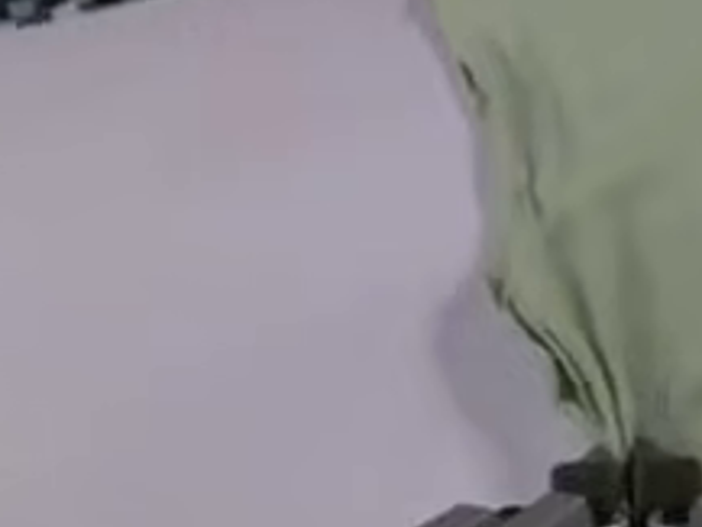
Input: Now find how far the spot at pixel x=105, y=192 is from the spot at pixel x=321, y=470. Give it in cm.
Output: 19.6 cm
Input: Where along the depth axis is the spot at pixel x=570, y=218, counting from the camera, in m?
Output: 0.317 m
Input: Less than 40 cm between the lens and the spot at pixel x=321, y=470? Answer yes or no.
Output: Yes
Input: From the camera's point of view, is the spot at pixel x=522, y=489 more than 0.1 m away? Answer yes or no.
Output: Yes
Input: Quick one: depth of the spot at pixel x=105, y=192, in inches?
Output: 17.1 in
